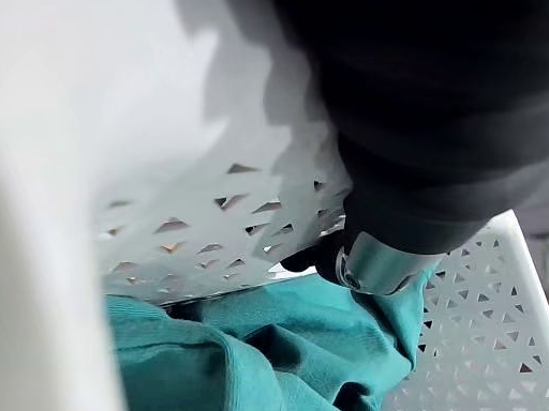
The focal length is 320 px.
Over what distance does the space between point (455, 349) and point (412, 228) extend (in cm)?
18.5

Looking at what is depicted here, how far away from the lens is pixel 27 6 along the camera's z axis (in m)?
0.039

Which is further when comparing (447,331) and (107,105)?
(447,331)

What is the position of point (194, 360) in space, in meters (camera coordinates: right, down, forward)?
(-0.023, 0.045, 0.091)

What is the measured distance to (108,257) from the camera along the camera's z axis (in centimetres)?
7.7

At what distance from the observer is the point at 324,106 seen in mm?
60

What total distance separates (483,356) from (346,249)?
0.174 metres

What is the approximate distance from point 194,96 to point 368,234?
2.11 inches

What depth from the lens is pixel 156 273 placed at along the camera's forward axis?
0.305 feet

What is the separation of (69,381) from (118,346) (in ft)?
0.143

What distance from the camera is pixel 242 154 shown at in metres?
0.061

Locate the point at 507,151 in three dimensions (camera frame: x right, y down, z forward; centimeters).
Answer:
(3.7, -0.8, 5.2)

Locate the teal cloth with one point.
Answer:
(273,391)

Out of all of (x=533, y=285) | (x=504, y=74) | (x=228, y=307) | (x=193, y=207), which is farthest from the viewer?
(x=533, y=285)

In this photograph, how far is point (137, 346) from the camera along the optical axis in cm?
9.2

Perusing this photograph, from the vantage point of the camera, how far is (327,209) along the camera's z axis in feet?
0.299

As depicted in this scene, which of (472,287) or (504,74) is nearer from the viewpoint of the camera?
(504,74)

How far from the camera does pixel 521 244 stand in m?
0.195
